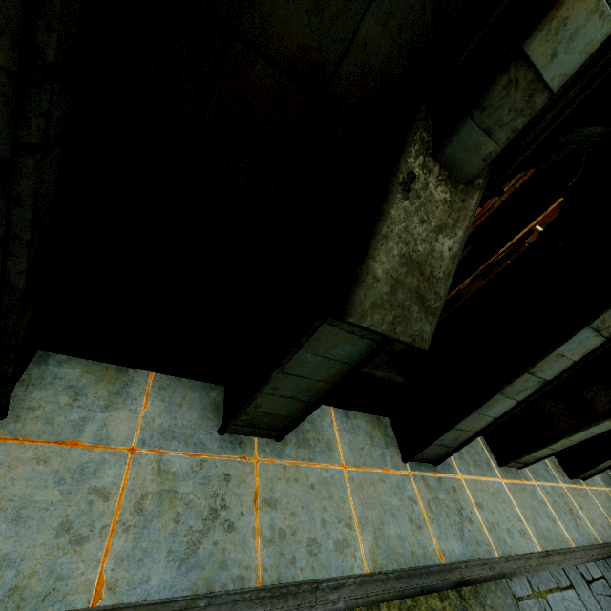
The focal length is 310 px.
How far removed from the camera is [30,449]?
218cm

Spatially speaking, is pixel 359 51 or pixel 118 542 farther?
pixel 118 542

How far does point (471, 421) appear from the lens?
3795 millimetres

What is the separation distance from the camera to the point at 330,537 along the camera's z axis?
2.91 m

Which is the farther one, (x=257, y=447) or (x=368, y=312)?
(x=257, y=447)

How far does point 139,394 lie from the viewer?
285 centimetres

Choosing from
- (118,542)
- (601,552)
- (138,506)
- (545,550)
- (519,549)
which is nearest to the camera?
(118,542)

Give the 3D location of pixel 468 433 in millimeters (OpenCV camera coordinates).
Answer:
(2135, 1685, 4008)

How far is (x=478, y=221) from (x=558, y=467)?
18.2ft

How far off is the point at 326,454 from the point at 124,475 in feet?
6.69

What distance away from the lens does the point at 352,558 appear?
2.89m

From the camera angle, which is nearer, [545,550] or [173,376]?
[173,376]

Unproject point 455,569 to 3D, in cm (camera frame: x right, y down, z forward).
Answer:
(177, 312, 361)

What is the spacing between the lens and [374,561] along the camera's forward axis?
2984mm

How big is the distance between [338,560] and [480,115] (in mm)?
3657

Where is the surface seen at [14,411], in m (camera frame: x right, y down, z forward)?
(-2.16, 0.79, 2.27)

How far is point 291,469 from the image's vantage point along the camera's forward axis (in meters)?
3.17

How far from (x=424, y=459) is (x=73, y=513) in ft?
13.0

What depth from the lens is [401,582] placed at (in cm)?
321

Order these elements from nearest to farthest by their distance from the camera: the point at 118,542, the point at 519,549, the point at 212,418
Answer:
1. the point at 118,542
2. the point at 212,418
3. the point at 519,549

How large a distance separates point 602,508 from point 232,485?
8155mm

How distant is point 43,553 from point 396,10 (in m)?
3.72

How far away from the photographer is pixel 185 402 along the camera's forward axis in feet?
9.96
